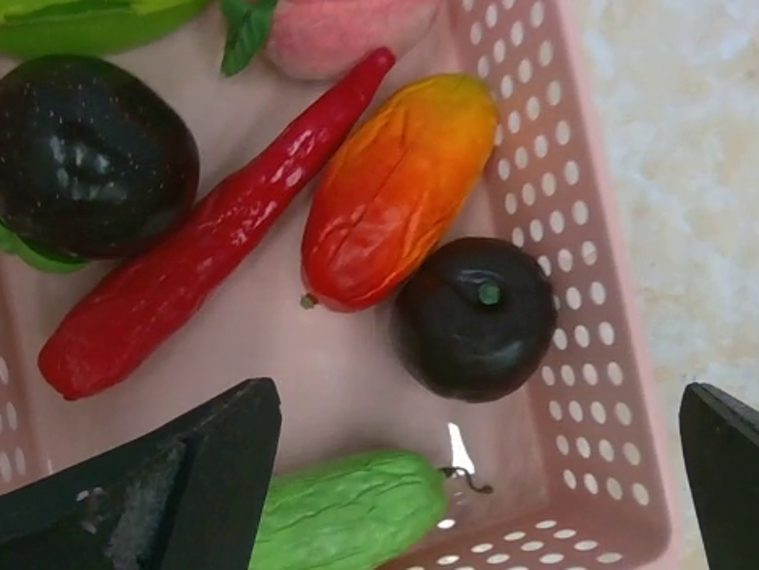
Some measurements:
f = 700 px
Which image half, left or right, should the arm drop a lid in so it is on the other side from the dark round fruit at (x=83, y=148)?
right
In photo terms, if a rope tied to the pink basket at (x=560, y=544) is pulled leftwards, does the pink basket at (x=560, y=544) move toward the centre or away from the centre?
toward the centre
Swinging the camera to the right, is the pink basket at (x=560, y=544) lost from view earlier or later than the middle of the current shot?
later
